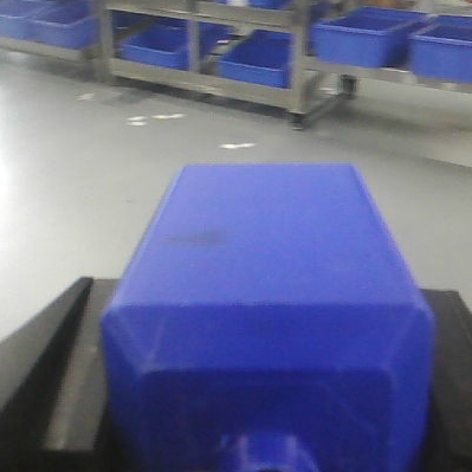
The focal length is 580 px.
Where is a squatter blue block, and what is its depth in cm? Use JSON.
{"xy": [264, 236], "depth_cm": 9.9}
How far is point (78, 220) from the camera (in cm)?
226.3
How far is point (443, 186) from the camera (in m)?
2.523
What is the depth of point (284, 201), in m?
0.113
